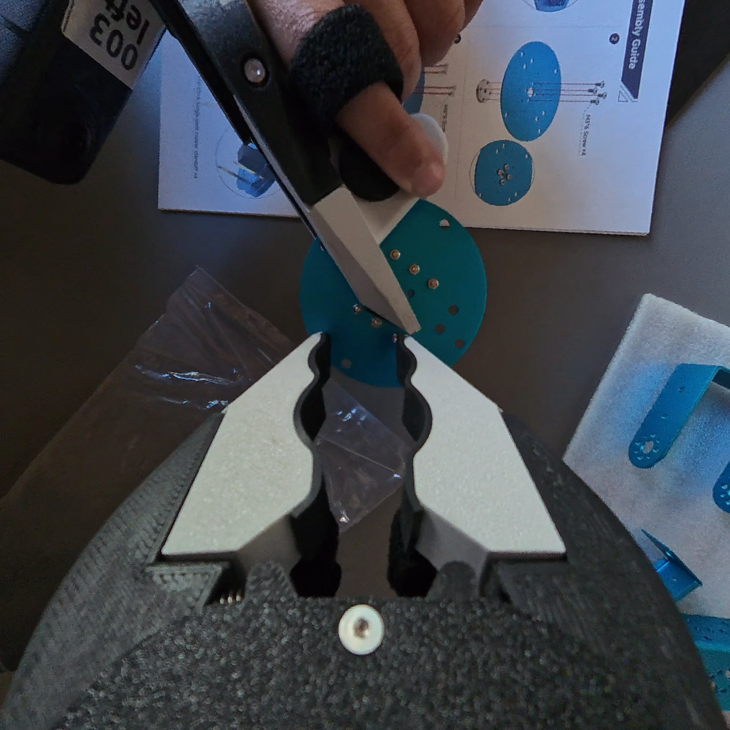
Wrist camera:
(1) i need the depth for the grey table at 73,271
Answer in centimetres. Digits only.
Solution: 23.1
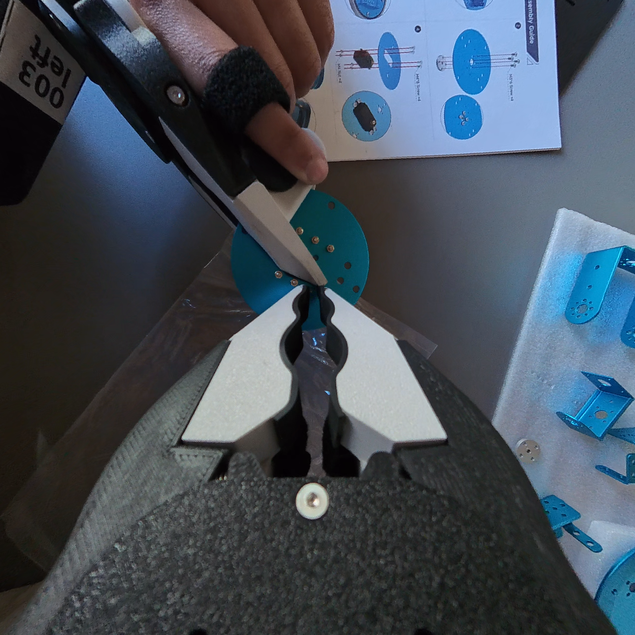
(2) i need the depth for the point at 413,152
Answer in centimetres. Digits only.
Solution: 21.7
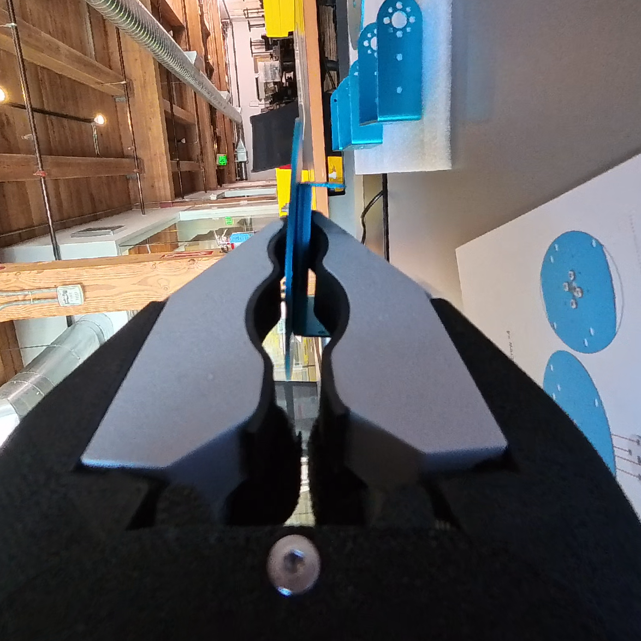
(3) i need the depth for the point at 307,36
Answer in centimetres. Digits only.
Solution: 98.5
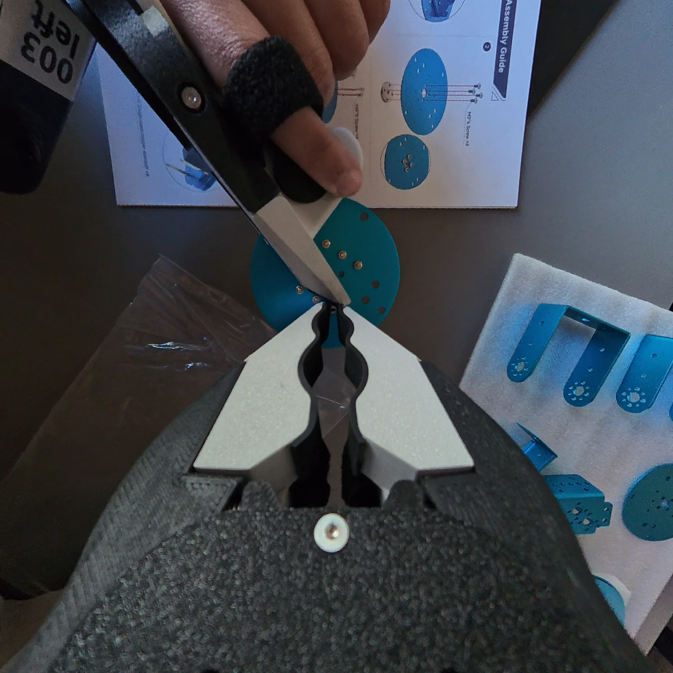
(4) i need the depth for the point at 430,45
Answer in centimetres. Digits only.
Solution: 19.1
